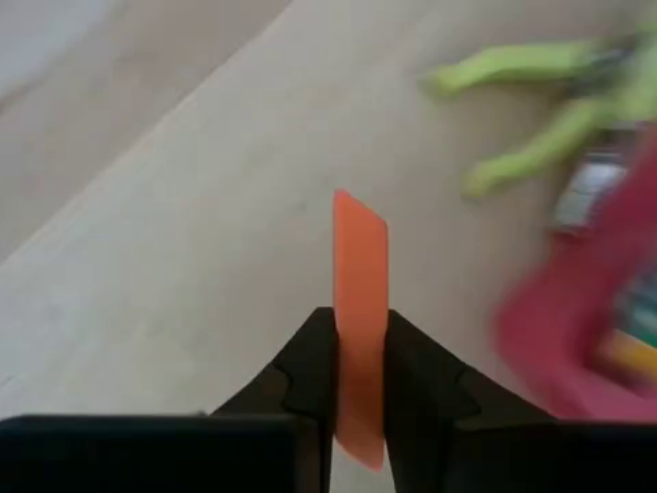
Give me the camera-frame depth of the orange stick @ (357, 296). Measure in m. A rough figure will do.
0.09
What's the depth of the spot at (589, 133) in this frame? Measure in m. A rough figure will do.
0.23
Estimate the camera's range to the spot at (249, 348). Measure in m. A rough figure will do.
0.21
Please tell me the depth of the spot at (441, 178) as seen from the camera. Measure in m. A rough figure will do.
0.23
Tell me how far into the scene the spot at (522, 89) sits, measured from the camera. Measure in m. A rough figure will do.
0.24
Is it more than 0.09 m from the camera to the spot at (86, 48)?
Yes.
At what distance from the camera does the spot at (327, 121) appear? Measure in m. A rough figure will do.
0.22
